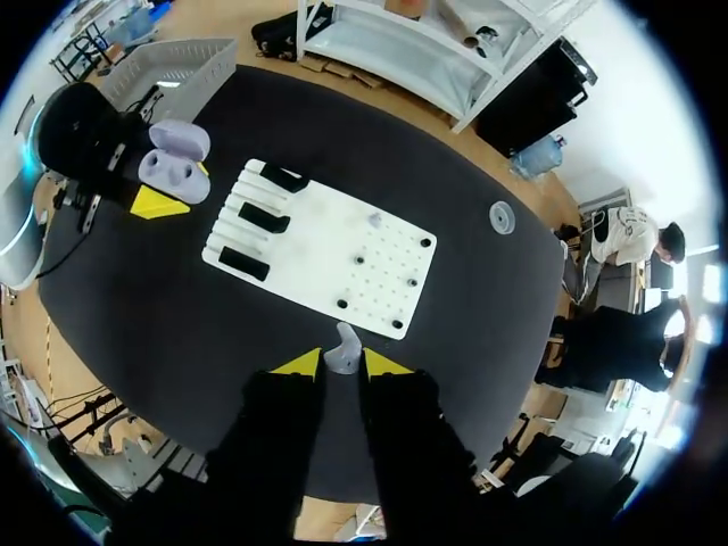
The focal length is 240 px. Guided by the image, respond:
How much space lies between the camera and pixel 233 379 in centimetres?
27.7

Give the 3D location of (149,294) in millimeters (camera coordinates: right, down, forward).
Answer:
(-294, 42, 260)

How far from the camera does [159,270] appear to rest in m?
0.267

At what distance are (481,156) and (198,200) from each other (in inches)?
64.81

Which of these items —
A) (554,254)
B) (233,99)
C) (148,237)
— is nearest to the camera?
(148,237)

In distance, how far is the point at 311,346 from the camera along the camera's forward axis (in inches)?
11.86

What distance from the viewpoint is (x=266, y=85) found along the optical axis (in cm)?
32.2

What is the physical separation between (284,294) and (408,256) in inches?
6.87

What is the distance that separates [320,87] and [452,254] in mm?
367

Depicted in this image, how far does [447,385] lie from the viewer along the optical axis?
13.09 inches

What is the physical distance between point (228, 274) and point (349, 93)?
1.350 m

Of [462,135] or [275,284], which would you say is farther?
[462,135]

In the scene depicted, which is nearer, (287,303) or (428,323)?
(287,303)

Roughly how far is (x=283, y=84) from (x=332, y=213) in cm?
27.1

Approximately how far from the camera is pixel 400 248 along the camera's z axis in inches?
12.92

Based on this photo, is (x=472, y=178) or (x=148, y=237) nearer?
(x=148, y=237)

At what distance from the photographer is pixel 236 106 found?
0.309 meters

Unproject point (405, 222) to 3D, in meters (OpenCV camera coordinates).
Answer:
(0.079, -0.062, 0.333)

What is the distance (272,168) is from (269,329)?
0.207m

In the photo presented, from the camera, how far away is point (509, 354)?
1.184 ft

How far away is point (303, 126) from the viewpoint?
326 millimetres

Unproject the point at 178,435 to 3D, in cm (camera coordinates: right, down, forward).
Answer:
(-28.4, 28.0, 24.3)

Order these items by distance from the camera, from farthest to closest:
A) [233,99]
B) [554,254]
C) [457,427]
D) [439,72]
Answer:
[439,72], [554,254], [457,427], [233,99]
